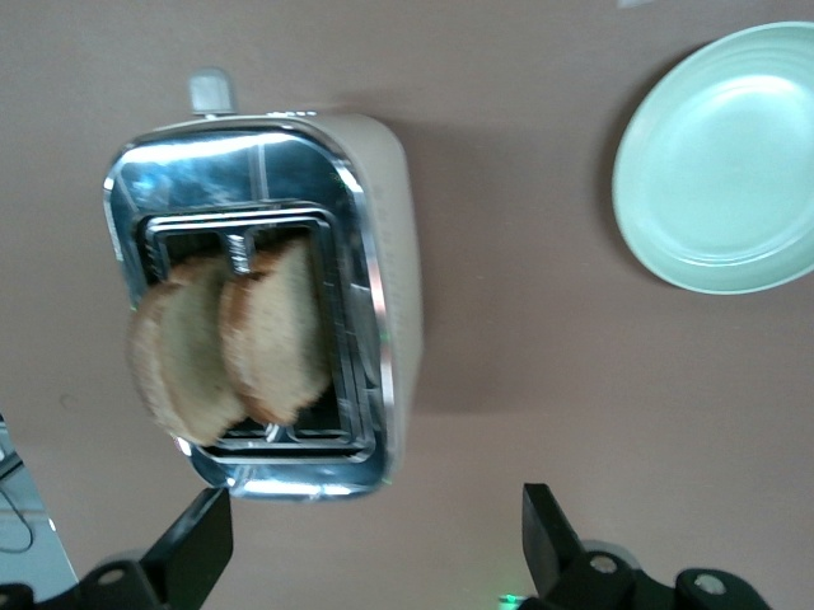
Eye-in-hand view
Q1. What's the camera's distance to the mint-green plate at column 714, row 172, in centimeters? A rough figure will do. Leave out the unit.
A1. 39

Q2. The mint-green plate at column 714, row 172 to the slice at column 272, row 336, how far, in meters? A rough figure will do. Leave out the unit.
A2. 0.36

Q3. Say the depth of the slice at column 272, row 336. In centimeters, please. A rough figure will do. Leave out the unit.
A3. 26

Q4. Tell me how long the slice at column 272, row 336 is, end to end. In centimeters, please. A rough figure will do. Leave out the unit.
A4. 10

